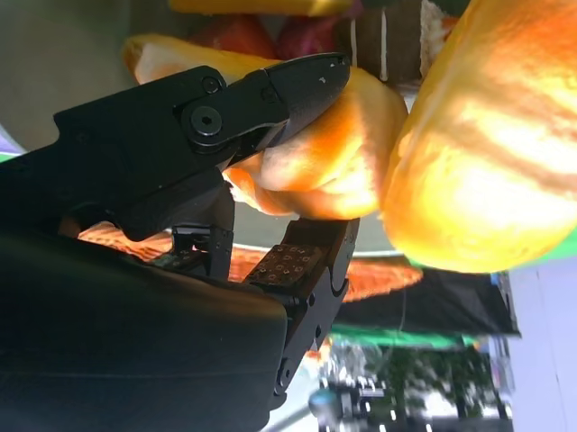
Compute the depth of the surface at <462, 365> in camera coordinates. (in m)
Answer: 4.6
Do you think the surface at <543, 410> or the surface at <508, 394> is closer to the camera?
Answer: surface at <508, 394>
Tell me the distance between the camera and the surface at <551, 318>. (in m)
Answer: 2.3
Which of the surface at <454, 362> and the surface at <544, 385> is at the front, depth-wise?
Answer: surface at <544, 385>
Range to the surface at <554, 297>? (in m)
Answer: 2.3
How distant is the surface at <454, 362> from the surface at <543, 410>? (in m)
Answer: 2.5
